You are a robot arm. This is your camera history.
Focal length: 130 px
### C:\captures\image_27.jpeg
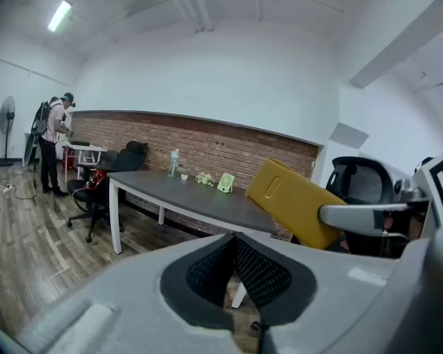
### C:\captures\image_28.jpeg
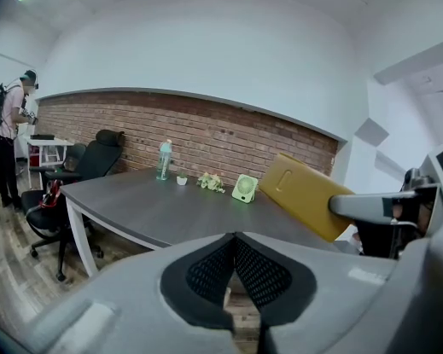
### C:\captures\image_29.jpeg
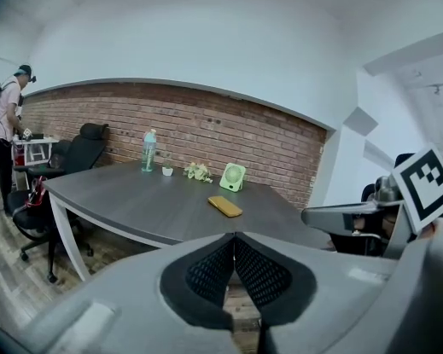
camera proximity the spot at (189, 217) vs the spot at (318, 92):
The spot at (189, 217).
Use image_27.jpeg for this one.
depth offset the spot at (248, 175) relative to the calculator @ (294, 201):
1.27 m.
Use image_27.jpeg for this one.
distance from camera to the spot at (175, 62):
1.38 m.
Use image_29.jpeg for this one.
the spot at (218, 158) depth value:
1.11 m.
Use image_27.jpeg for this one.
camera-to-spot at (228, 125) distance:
1.44 m.
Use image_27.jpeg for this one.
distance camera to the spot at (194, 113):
1.38 m.
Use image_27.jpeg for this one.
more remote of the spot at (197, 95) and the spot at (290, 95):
The spot at (197, 95).
